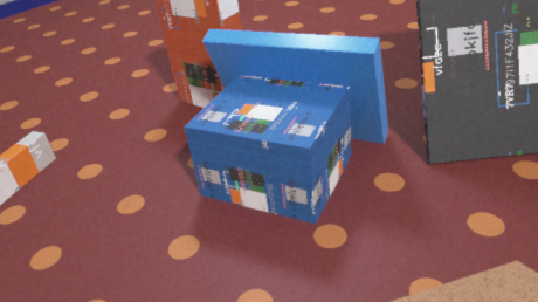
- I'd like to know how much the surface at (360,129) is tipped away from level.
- 70 deg
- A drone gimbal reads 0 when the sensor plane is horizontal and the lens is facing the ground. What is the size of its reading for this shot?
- 55 deg
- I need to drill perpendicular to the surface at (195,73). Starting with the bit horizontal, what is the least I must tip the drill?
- 0 deg
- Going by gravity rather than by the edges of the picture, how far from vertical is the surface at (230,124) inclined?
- 90 deg
